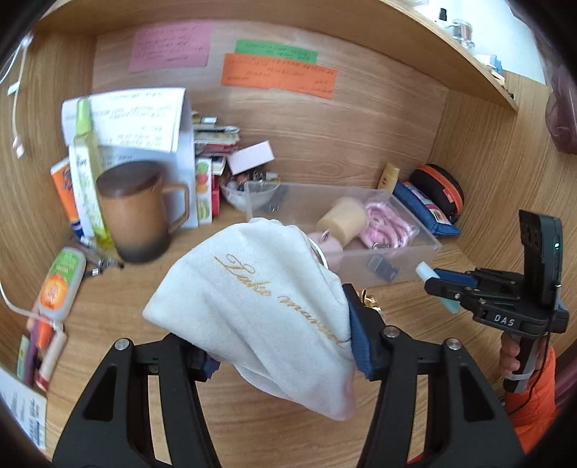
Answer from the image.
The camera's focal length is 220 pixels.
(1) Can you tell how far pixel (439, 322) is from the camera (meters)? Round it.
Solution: 0.24
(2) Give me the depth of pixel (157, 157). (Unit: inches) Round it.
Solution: 10
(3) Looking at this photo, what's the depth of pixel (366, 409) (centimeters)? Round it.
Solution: 15
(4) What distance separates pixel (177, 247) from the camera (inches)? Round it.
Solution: 11
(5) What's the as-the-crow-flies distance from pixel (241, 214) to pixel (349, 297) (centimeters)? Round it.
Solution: 31
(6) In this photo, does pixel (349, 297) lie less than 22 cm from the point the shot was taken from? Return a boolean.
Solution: True
